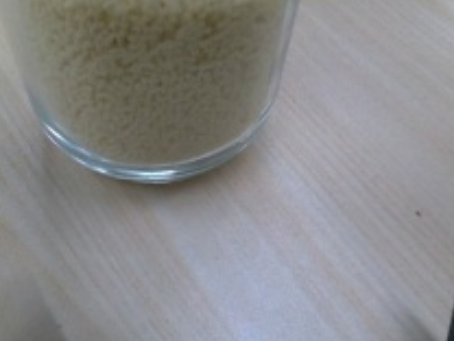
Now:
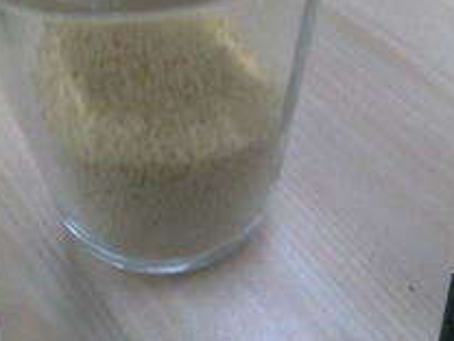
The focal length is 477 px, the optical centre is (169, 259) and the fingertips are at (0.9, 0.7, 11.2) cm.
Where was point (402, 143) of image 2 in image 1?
[412, 68]
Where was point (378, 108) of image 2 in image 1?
[387, 32]
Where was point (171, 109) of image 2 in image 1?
out of view
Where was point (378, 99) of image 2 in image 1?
[388, 24]
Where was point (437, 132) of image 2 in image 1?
[450, 59]
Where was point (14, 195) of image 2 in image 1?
out of view
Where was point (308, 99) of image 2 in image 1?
[311, 18]
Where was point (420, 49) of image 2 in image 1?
out of view
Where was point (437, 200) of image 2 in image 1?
[448, 126]
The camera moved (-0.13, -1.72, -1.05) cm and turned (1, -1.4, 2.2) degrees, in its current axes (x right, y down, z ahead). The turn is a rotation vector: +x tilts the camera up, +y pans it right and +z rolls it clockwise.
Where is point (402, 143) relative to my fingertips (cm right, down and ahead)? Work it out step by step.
Same point in image 1: (412, 68)
Lens distortion: small
Without the rotation = (412, 68) rotated by (-1, 1.4, -2.2) degrees = (418, 66)
Parallax in y = 66 - 143 = -77 px
Pixels from centre = 66 - 259 = -193 px
Depth = (focal length × move down - pixels from centre × move ahead) / parallax = (477 × (-1.72) - (-193) × (-1.05)) / (-77) = (-820.44 - 202.65) / (-77) = -1023.09 / (-77) = 13.3 cm
Right of the camera = (x - centre x) × depth / focal length = (402 - 169) × 13.3 / 477 = 6.5 cm
Down from the camera = (y - centre y) × depth / focal length = (143 - 259) × 13.3 / 477 = -3.2 cm
Offset = (right, down, depth) - fingertips = (6.5, -3.2, 13.3) - (0.9, 0.7, 11.2) = (5.6, -3.9, 2.1) cm
Between the fingers? no
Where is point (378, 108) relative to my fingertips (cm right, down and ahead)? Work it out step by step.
Same point in image 1: (387, 32)
Lens distortion: small
Without the rotation = (387, 32) rotated by (-1, 1.4, -2.2) degrees = (391, 31)
Parallax in y = 31 - 108 = -77 px
Pixels from centre = 31 - 259 = -228 px
Depth = (focal length × move down - pixels from centre × move ahead) / parallax = (477 × (-1.72) - (-228) × (-1.05)) / (-77) = (-820.44 - 239.4) / (-77) = -1059.84 / (-77) = 13.8 cm
Right of the camera = (x - centre x) × depth / focal length = (378 - 169) × 13.8 / 477 = 6.0 cm
Down from the camera = (y - centre y) × depth / focal length = (108 - 259) × 13.8 / 477 = -4.4 cm
Offset = (right, down, depth) - fingertips = (6.0, -4.4, 13.8) - (0.9, 0.7, 11.2) = (5.1, -5.1, 2.6) cm
Between the fingers? no
